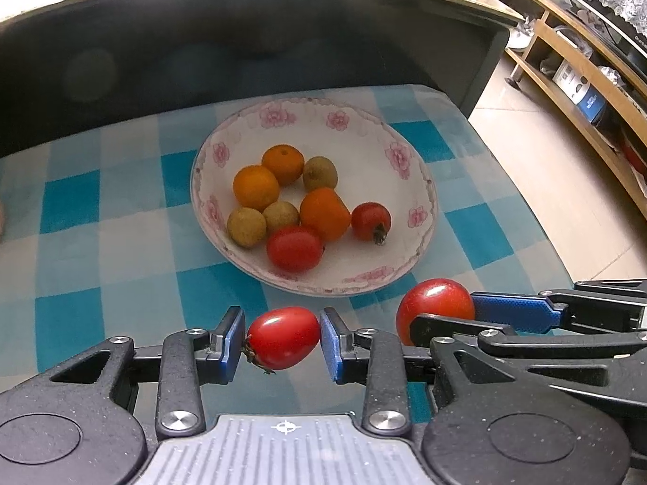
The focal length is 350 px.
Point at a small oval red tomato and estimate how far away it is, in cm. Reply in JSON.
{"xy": [282, 336], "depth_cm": 13.7}
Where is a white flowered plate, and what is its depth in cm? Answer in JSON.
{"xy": [376, 163], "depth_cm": 29.2}
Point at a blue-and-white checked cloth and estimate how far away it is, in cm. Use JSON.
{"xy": [104, 249], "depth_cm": 23.9}
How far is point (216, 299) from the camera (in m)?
0.23
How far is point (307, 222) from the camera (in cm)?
23.4
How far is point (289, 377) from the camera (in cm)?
20.8
